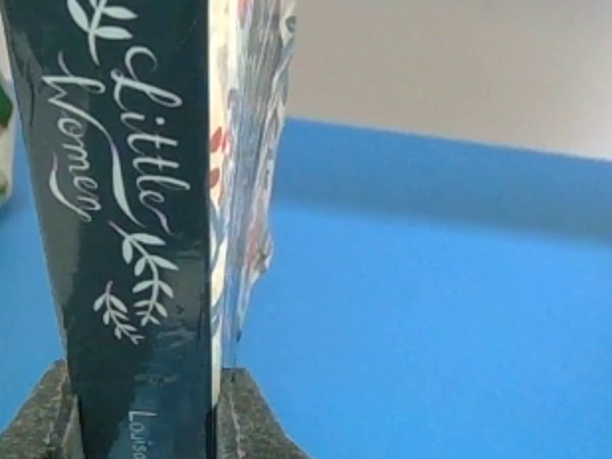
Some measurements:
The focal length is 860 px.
How much more remote from the camera is the spot at pixel (460, 240) than the spot at pixel (171, 270), in centimetres? Roughly is fine.
around 27cm

How much more remote from the camera is the spot at pixel (533, 24) than the spot at pixel (117, 268), in centimetres? Roughly is fine.
around 40cm

How much more remote from the camera is the spot at pixel (389, 246) than the spot at pixel (151, 216), in centimetres? Roughly is fine.
around 26cm

Quick sanity check: the spot at pixel (335, 52) more than 30cm out from the camera?
yes

From the spot at pixel (151, 216), how far is the spot at pixel (389, 246), in centimetres? Roughly is fine.
around 27cm

If you stretched a string from the spot at pixel (533, 24) straight to the spot at pixel (460, 240), how long would it be, in centimetres? Roughly is fine.
around 18cm

